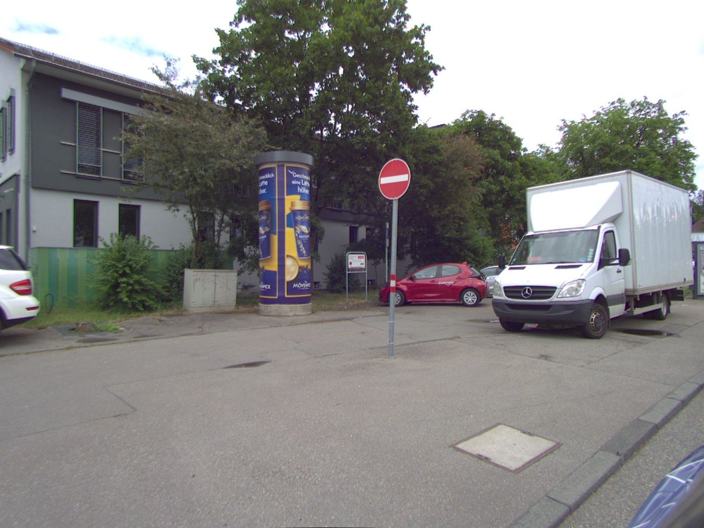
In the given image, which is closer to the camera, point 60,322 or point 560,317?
point 560,317

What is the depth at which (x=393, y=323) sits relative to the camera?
10296 mm

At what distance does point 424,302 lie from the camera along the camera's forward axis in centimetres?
1608

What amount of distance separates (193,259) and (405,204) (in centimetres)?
1072

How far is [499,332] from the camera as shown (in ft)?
29.2

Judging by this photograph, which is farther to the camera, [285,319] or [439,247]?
[439,247]

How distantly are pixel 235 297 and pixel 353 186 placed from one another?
5.82 metres

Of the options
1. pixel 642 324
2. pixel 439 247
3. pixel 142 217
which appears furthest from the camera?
pixel 439 247

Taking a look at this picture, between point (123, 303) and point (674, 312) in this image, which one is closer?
point (123, 303)

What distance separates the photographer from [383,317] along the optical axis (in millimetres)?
11120

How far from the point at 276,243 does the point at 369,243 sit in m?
11.2

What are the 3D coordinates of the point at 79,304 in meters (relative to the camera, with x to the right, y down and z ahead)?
(-7.54, 1.08, 11.72)

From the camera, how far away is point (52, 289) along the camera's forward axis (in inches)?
465

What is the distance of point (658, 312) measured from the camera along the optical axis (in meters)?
11.6

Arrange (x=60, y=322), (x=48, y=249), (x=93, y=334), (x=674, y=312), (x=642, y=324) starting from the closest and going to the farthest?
(x=93, y=334) → (x=60, y=322) → (x=642, y=324) → (x=48, y=249) → (x=674, y=312)

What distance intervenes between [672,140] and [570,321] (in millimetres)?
47527

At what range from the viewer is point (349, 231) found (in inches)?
1179

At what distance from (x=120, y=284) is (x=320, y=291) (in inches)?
397

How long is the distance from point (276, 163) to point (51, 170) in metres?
8.47

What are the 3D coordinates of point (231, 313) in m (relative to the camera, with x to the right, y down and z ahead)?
(-3.16, 1.24, 11.26)

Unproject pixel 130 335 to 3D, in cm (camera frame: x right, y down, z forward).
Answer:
(-447, 140, 862)

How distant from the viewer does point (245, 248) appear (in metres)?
19.8

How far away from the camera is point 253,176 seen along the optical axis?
1297cm
